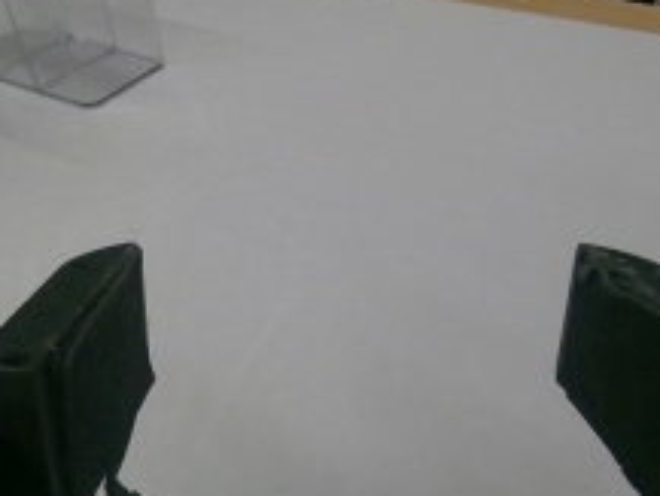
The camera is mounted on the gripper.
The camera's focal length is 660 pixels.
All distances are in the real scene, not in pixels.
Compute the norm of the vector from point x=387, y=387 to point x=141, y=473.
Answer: roughly 7.4 centimeters
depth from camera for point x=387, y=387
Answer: roughly 19.7 centimeters
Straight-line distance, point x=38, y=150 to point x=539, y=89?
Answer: roughly 24.2 centimeters
